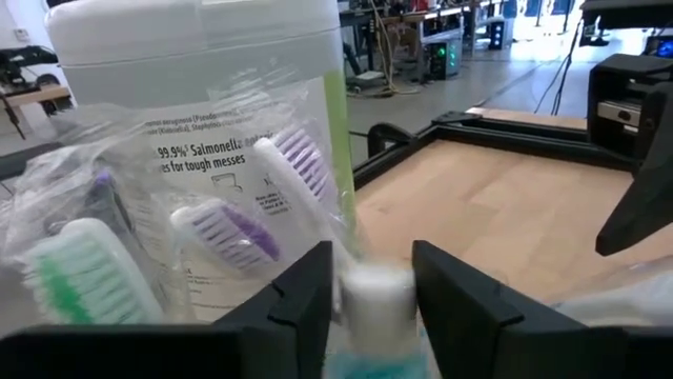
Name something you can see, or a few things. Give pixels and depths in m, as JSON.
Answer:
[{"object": "small blue tube", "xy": [375, 316], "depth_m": 0.094}]

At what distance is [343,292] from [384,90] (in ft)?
13.487

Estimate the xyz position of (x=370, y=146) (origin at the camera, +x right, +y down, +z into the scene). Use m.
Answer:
(0.049, -0.071, 0.530)

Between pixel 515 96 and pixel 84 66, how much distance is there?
3.673 meters

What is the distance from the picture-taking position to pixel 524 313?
6.1 centimetres

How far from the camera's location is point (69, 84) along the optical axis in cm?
11.0

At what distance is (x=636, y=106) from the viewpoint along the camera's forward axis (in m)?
0.178

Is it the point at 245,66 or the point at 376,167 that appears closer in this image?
the point at 245,66

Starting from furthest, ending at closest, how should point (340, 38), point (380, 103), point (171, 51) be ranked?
point (380, 103)
point (340, 38)
point (171, 51)

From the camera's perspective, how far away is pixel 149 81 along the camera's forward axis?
0.316 ft

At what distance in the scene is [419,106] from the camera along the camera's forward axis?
3316mm

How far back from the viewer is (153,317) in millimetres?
87

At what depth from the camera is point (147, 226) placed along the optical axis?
117 mm

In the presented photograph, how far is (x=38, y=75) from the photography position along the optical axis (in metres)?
2.090

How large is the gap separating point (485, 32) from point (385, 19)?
1.954 m

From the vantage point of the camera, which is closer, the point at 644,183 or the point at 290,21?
the point at 290,21

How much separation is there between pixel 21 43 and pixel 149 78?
4.826 metres

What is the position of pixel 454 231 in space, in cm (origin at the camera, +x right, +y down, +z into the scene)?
(11.2, 3.7, 32.9)
